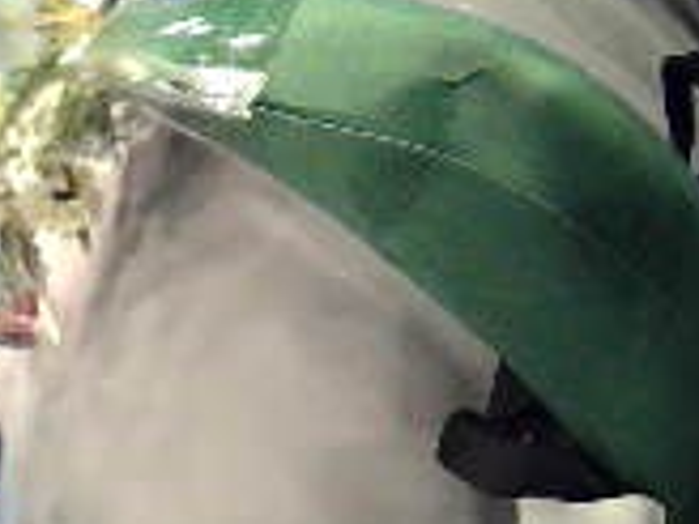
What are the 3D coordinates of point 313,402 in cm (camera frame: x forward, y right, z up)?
(10.3, -1.0, -4.6)

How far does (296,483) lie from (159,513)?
81mm

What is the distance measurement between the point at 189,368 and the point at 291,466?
0.07 m

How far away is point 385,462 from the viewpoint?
8.7cm

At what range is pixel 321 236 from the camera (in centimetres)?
12.8

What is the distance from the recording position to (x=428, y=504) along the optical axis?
7.7 centimetres

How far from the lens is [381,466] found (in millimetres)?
87

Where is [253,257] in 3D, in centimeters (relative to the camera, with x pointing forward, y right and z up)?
(13.9, -4.0, 0.3)

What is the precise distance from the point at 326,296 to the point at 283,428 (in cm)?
4.9

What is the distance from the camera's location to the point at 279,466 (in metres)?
0.10

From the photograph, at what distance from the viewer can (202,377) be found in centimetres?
12.6

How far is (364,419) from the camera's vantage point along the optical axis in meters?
0.09

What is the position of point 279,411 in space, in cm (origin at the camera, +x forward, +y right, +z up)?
(10.6, -2.2, -5.2)

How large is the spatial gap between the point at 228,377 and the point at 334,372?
0.05 meters

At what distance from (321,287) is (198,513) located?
0.348ft

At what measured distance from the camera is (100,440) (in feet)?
0.46

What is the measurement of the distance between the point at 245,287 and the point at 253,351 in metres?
0.03

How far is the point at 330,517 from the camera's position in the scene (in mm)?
84

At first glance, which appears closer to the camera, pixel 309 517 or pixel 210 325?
pixel 309 517
